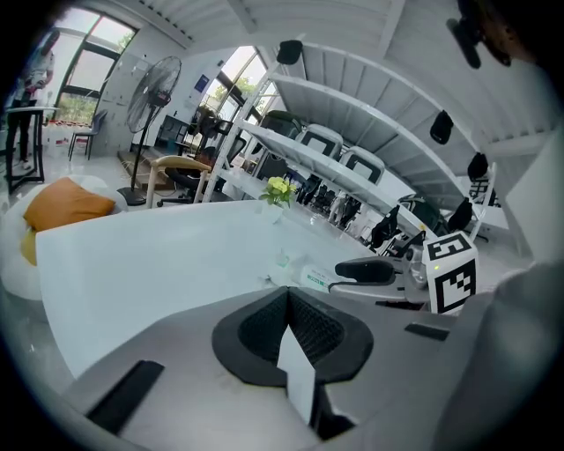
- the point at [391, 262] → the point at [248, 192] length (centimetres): 80.3
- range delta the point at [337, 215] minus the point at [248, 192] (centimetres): 348.3
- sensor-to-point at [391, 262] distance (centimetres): 17.5
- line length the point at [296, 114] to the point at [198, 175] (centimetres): 113.1
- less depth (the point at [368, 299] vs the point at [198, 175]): point at [368, 299]
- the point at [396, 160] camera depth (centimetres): 85.1
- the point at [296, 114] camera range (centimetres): 109.6
